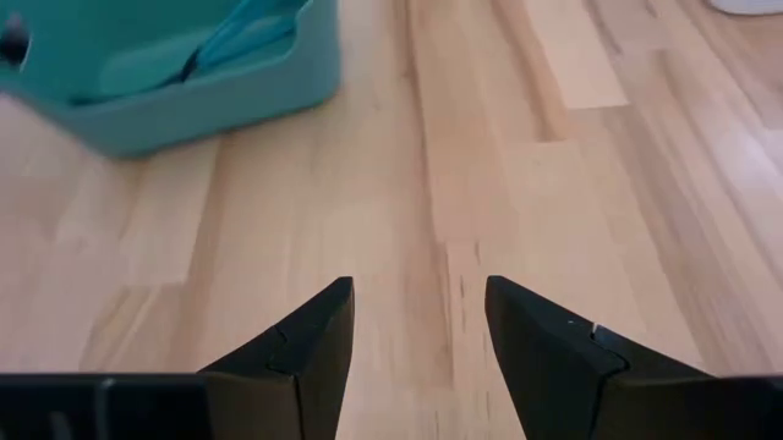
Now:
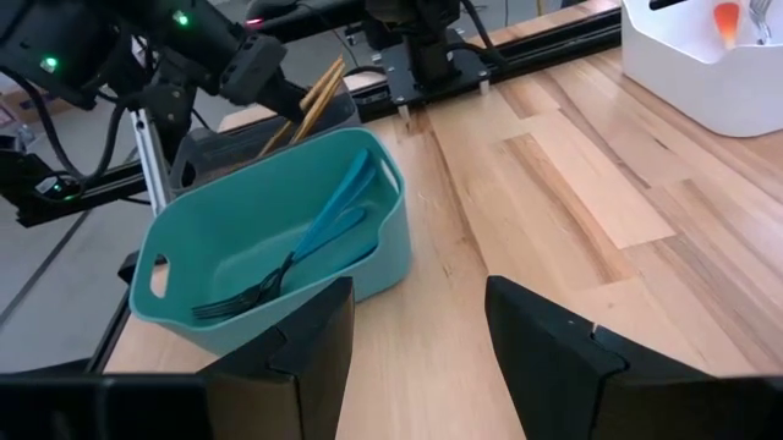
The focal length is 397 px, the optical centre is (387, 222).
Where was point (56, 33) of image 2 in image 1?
moved
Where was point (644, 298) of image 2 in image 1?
[575, 162]
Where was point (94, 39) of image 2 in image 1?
moved
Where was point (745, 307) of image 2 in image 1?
[668, 184]
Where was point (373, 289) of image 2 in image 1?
[287, 103]
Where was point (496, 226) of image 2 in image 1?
[443, 66]
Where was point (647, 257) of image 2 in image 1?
[592, 122]
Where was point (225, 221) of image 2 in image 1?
[116, 0]
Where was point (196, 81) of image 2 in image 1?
moved
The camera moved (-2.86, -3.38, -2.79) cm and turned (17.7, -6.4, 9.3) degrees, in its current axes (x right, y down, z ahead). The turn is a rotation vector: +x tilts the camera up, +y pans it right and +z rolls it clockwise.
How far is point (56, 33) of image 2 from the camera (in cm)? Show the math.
In image 1: it moved, so can't triangulate
Estimated depth: about 27.5 cm
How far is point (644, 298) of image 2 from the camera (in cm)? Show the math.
In image 1: (575, 162)
Lens distortion: small
Corrected for the turn = (575, 162) rotated by (-17.7, 6.4, -9.3) degrees = (627, 250)
Parallax in y = 250 - 298 = -48 px
Pixels from centre = 250 - 222 = 28 px
Depth = (focal length * move down - pixels from centre * move ahead) / parallax = (397 * (-3.38) - 28 * (-2.79)) / (-48) = (-1341.86 - (-78.12)) / (-48) = -1263.74 / (-48) = 26.3 cm
